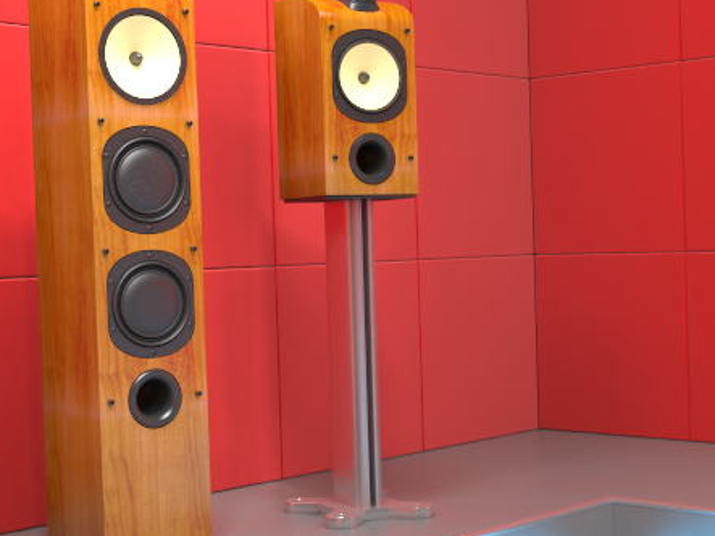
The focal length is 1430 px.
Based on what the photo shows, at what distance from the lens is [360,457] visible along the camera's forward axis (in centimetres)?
284

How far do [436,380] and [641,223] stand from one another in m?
0.69

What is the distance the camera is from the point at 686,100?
3707 millimetres

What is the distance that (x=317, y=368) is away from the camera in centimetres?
345

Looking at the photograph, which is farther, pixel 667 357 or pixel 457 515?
pixel 667 357

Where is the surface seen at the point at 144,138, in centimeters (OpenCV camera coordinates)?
(-36, -22, 243)

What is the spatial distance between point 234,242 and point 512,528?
3.18 ft

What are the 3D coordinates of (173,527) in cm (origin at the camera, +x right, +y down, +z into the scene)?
(-31, 44, 246)

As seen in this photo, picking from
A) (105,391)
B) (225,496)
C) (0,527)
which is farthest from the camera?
(225,496)

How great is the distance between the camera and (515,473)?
332cm

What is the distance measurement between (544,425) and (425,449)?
0.49 m

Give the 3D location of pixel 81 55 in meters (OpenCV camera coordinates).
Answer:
(-0.45, -0.35, 2.39)

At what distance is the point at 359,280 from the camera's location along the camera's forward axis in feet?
9.30

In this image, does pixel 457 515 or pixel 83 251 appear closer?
pixel 83 251

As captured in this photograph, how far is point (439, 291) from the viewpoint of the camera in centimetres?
377

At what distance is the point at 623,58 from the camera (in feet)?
12.6

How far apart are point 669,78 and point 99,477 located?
6.63ft

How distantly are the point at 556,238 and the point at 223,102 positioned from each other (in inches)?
46.8

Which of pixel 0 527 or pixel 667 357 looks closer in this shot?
pixel 0 527

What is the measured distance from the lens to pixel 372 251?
2.85 meters

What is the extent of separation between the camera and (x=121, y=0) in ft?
7.90

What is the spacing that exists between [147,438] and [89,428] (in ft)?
0.32

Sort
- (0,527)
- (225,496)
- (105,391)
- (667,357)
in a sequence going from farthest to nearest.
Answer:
1. (667,357)
2. (225,496)
3. (0,527)
4. (105,391)
